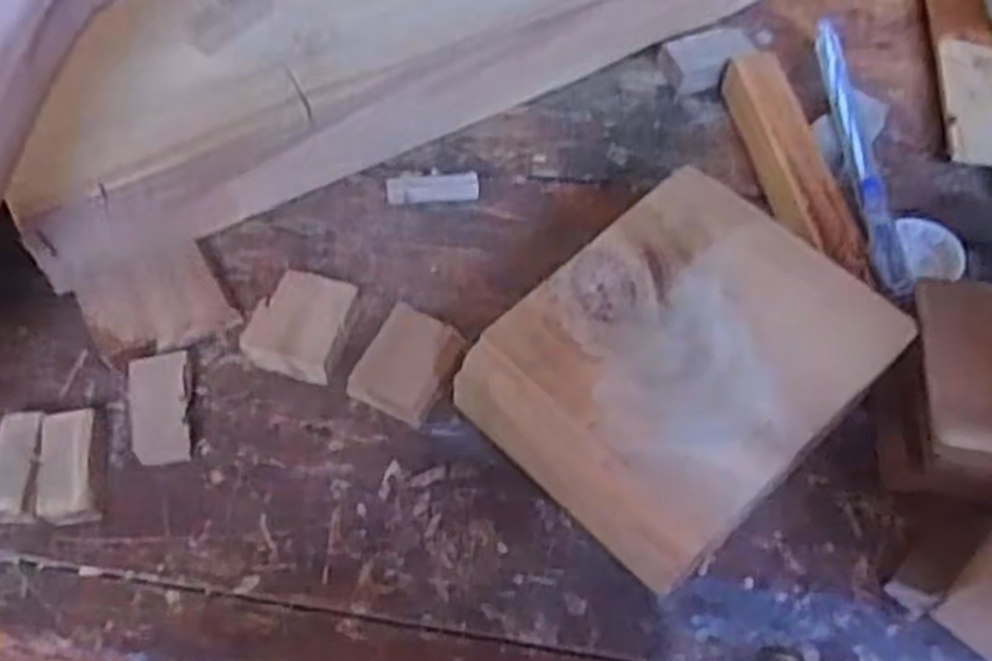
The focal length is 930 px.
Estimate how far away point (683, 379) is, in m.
0.257
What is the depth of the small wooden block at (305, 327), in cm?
30.4
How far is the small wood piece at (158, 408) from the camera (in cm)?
28.9
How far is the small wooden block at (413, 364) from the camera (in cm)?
29.5
